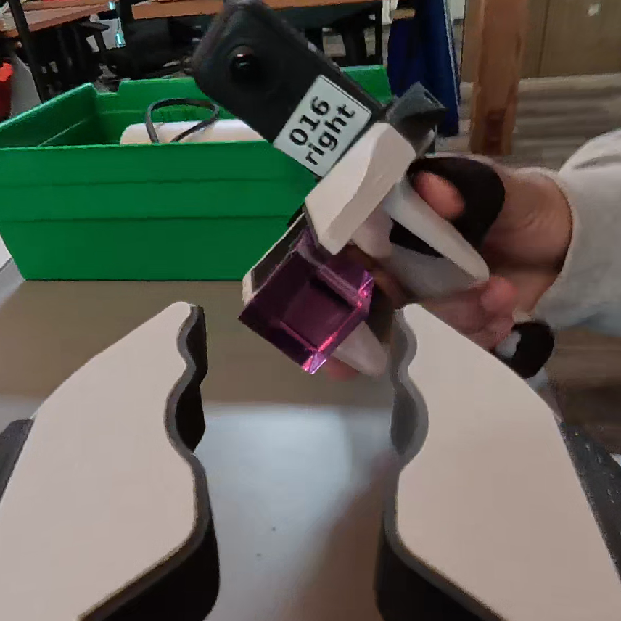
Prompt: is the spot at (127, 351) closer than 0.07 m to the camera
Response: No.

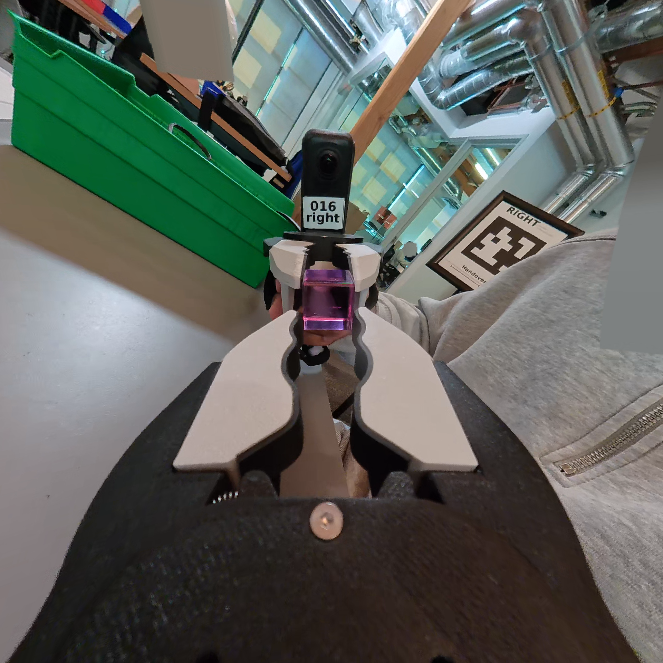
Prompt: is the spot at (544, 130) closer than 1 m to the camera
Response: No.

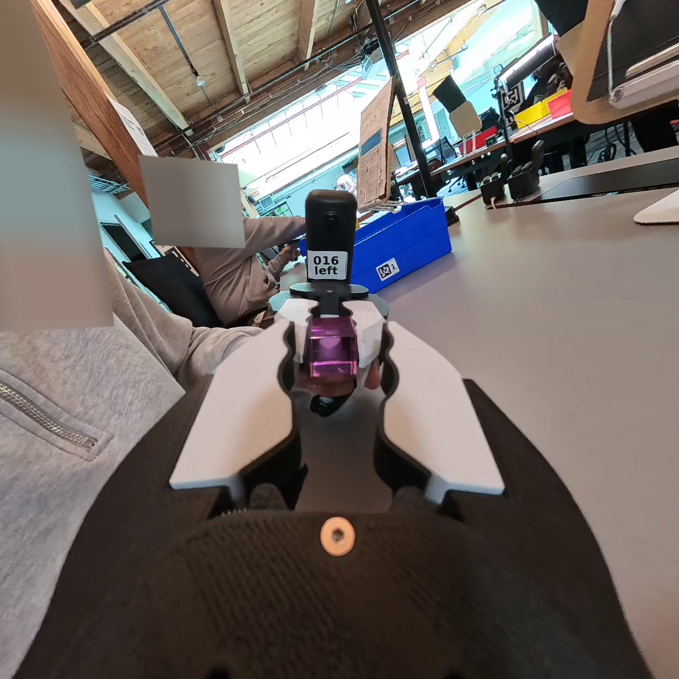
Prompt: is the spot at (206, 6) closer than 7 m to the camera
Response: Yes.

